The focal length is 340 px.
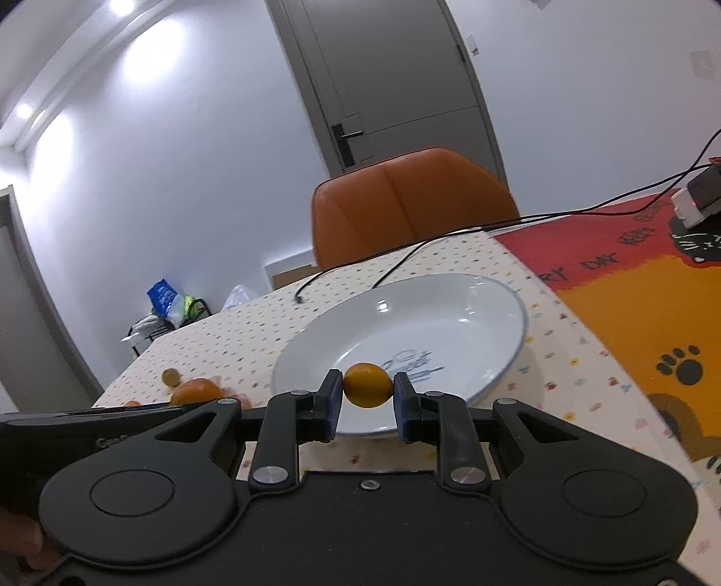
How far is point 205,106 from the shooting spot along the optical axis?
1.491 metres

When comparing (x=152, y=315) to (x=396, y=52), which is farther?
(x=152, y=315)

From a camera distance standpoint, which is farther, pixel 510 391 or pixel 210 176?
pixel 210 176

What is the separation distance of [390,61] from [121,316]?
2.440m

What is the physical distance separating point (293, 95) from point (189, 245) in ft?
3.465

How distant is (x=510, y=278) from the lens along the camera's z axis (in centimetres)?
35.7

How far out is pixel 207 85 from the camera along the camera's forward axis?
1443 mm

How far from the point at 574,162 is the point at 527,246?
812mm

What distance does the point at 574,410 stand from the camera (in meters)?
0.176

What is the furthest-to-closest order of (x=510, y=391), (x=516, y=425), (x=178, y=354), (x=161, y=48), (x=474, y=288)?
(x=161, y=48) → (x=178, y=354) → (x=474, y=288) → (x=510, y=391) → (x=516, y=425)

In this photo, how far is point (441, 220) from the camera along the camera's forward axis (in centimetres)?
74.6

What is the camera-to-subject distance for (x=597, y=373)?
0.618 feet

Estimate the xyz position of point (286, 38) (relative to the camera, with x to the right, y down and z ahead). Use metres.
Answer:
(-0.444, -1.366, 1.350)

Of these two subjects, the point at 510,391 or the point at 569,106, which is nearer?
the point at 510,391

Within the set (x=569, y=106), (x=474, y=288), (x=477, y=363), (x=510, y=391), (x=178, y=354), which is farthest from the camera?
(x=569, y=106)

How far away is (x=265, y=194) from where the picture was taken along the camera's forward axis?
1.700 meters

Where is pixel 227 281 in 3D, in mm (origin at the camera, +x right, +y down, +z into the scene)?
(-852, -100, 1888)

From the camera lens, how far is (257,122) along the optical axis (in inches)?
60.78

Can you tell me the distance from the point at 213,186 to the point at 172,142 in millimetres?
408

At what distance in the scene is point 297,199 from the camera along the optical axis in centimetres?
171.3

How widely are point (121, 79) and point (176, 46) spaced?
46.4 cm

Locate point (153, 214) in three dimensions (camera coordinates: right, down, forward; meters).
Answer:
(-1.336, -0.515, 1.724)

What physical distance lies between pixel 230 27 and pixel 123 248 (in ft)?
5.095
